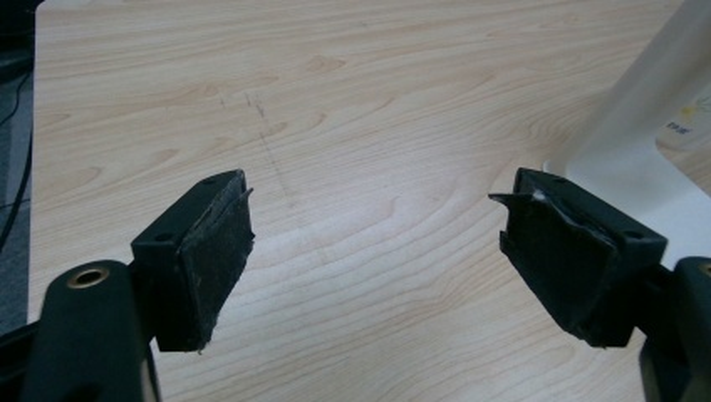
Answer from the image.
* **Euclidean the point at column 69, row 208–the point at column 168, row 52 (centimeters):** 17.1
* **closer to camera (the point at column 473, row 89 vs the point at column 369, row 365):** point at column 369, row 365
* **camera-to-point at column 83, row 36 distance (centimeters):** 32.9
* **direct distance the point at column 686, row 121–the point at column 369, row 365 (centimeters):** 38.1
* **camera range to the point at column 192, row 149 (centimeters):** 26.7
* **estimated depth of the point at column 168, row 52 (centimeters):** 32.8
